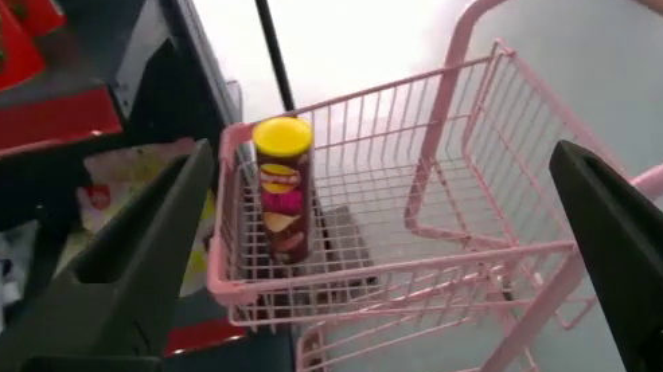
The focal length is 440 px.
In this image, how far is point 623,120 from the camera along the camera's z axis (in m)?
1.742

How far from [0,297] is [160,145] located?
1.238 ft

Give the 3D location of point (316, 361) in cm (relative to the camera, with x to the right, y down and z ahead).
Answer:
(-3.5, 42.2, 106.6)

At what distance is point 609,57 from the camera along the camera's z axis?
6.726ft

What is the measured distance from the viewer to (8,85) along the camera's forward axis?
41.9cm

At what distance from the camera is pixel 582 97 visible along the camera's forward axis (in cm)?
186.9

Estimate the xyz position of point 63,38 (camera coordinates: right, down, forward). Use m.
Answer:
(-0.300, -0.166, 0.492)

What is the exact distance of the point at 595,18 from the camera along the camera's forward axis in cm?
234.2

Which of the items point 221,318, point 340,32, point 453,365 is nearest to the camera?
point 221,318

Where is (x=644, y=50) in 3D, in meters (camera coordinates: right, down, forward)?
(1.527, -0.662, 2.055)

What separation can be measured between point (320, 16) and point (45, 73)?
238.0 centimetres

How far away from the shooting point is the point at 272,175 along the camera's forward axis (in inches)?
20.31

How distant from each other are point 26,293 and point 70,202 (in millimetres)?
177

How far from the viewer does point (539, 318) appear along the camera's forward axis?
492 mm

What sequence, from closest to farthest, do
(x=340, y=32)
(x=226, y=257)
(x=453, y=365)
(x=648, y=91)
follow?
1. (x=226, y=257)
2. (x=453, y=365)
3. (x=648, y=91)
4. (x=340, y=32)

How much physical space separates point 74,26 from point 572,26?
8.218 ft

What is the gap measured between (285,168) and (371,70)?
181.9 cm

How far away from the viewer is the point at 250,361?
41.05 inches

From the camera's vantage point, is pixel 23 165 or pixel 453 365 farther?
pixel 453 365

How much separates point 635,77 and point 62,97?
2.256 metres

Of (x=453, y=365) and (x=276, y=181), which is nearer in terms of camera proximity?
(x=276, y=181)

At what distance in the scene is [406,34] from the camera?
2398 mm

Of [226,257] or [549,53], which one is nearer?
[226,257]
